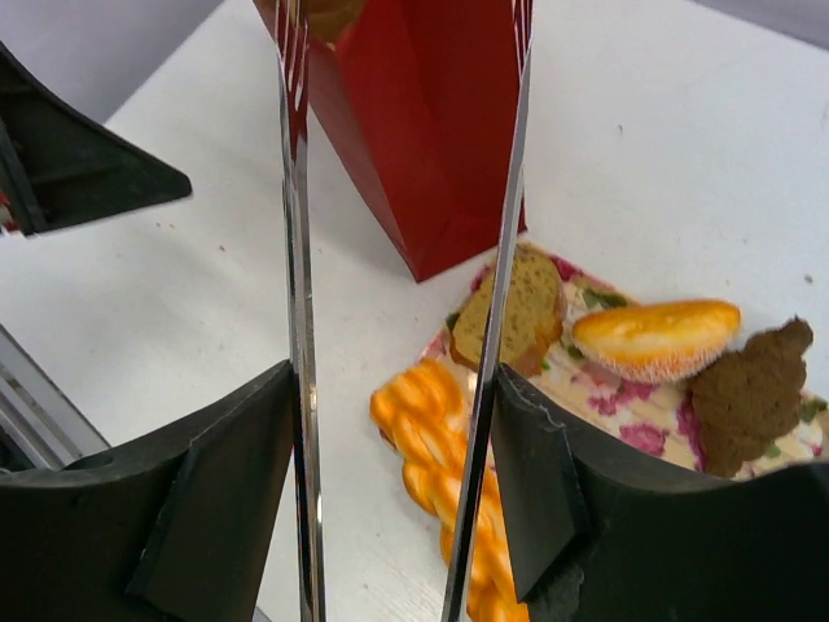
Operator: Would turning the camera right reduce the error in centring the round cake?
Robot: yes
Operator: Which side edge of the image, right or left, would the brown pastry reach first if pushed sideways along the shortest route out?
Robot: right
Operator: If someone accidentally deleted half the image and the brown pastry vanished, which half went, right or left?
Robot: right
